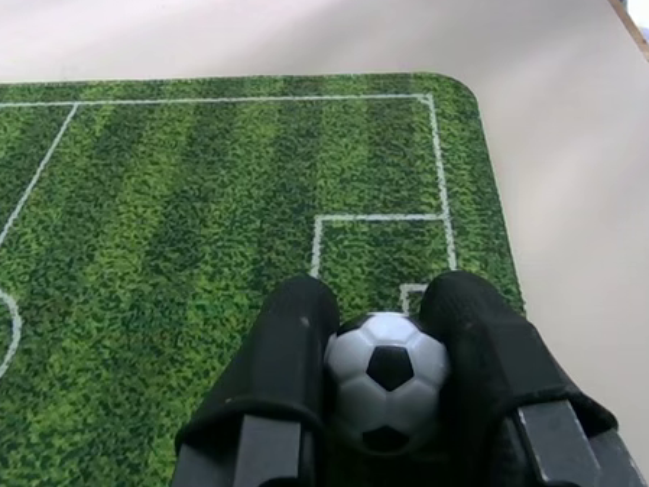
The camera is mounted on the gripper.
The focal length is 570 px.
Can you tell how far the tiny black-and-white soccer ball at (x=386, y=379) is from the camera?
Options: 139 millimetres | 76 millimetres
76 millimetres
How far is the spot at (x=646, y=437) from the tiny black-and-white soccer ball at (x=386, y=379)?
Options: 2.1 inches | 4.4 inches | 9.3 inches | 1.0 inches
2.1 inches
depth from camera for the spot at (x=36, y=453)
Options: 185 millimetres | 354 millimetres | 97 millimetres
97 millimetres
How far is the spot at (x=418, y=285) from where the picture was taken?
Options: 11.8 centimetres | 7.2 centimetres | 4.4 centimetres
11.8 centimetres
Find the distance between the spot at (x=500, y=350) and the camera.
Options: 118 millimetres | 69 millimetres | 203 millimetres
69 millimetres
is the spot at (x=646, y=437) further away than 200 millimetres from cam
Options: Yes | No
No
